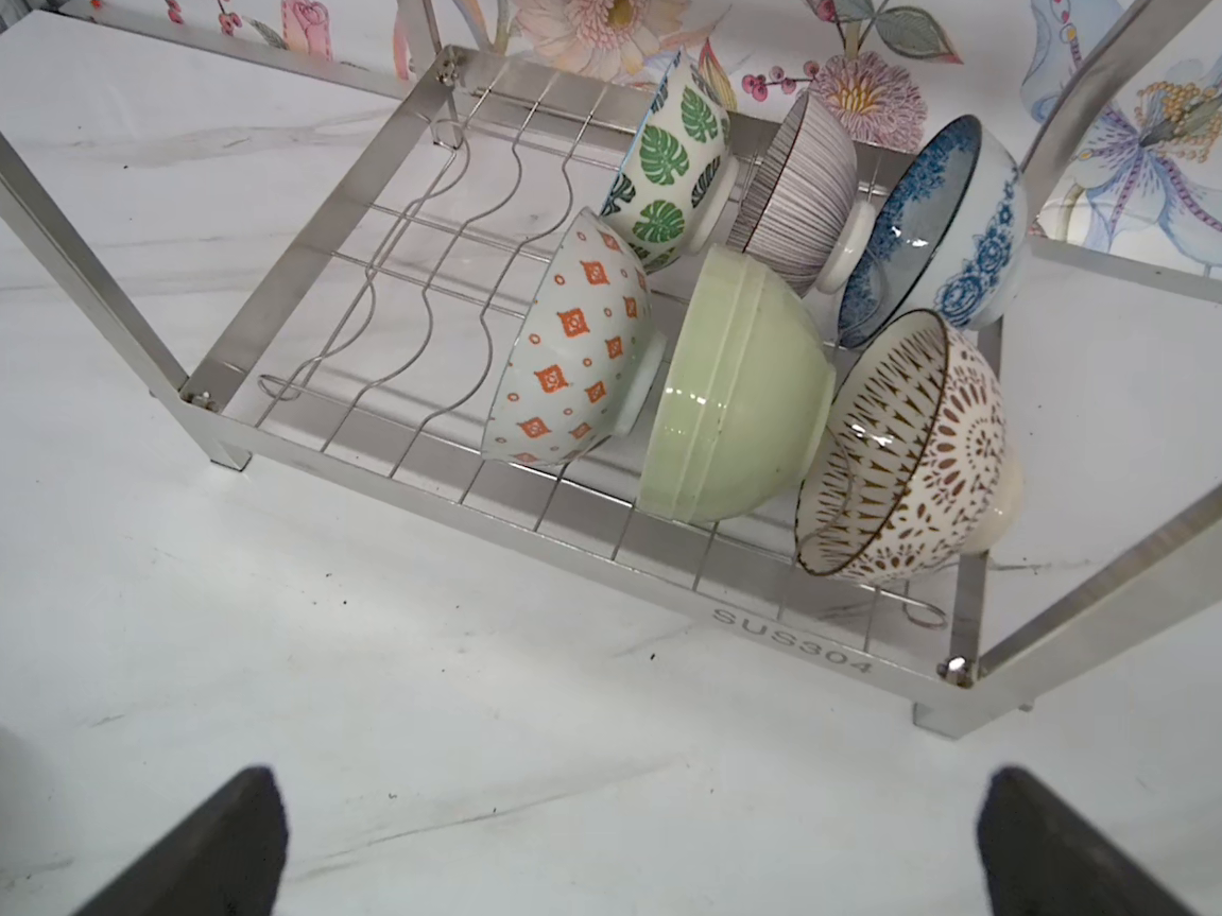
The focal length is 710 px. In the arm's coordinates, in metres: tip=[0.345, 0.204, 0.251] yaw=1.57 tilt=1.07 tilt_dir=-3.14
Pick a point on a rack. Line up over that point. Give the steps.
Rack: at (365, 334)
Where the gripper would land: (621, 887)
Offset right in the picture ≈ -0.156 m
Offset up in the picture ≈ 0.270 m
Picture right, in the arm's axes = (cos(yaw), sin(yaw)) = (cos(1.57), sin(1.57)) = (0.001, 1.000)
Picture up, in the arm's axes = (-sin(yaw), cos(yaw)) = (-1.000, 0.001)
Move = offset right × picture right + offset up × picture up = -0.156 × (0.001, 1.000) + 0.270 × (-1.000, 0.001) = (-0.270, -0.156) m
Goal = tip + move = (0.345, 0.204) + (-0.270, -0.156) = (0.075, 0.048) m
Distance to move = √((-0.270)² + (-0.156)²) = 0.312 m
Already lined up (within 0.02 m)? 0.312 ≥ 0.02, so no
